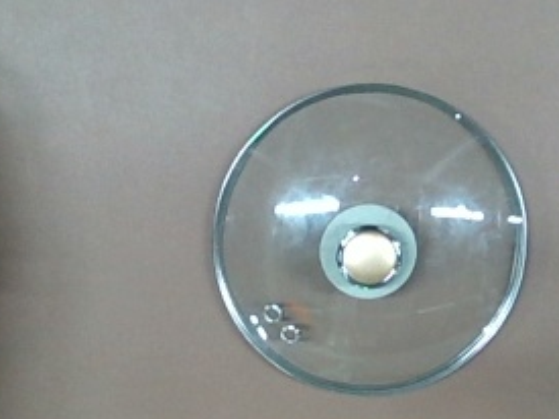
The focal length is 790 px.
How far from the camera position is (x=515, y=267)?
0.60 meters

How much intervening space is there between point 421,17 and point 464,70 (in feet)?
0.16

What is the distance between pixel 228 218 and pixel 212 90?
97mm

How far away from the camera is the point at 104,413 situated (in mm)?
637

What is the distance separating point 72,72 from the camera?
61.6cm

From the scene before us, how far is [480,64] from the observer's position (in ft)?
1.95

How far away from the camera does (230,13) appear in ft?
1.99

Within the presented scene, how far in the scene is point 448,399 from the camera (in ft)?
2.02

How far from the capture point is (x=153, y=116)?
0.61 meters

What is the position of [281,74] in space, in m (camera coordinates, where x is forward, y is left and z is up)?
(0.606, -0.002, 0.100)

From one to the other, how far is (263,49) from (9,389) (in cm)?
34.1

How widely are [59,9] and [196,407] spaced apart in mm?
325

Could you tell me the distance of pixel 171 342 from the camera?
2.063 feet

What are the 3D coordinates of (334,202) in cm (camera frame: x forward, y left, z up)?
(60.9, -4.2, 0.4)

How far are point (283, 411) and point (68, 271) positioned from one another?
20.6 centimetres

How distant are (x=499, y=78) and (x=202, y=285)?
0.904 ft

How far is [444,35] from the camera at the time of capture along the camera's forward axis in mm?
596

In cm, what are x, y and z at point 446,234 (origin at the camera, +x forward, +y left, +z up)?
(60.6, -12.8, -2.0)
